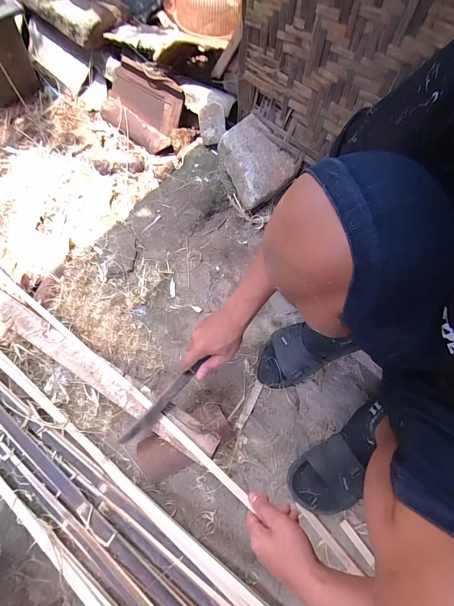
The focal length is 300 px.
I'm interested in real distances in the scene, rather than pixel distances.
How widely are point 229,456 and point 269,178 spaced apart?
655mm

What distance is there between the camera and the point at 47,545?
54.8cm

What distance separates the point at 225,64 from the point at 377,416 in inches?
35.86

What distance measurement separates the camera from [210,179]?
86.0 centimetres

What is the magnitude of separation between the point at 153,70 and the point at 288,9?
1.544ft

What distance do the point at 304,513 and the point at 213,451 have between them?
0.708ft

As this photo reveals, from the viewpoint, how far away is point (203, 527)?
1.822 ft

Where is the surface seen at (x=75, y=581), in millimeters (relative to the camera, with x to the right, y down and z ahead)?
(-265, 486, 525)

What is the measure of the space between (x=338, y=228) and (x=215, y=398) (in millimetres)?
524

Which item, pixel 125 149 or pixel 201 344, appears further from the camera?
pixel 125 149

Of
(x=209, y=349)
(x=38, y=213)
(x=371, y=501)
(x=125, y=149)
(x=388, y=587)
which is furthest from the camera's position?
(x=125, y=149)

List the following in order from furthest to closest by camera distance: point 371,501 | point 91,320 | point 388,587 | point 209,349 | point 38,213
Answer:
point 38,213 → point 91,320 → point 209,349 → point 371,501 → point 388,587

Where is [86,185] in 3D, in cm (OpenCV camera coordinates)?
(-42.2, -35.5, 90.6)

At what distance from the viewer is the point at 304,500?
54.3 cm

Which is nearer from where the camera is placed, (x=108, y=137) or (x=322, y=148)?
(x=322, y=148)

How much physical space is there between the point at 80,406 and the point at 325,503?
1.691 feet

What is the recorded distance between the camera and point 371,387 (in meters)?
0.664

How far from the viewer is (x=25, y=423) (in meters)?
0.608

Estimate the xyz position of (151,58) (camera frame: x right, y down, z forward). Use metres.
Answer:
(-0.220, -0.715, 0.879)

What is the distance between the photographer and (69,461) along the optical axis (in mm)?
585

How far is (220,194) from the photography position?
0.820 metres

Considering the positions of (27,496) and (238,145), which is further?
(238,145)

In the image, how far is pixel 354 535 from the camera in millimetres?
542
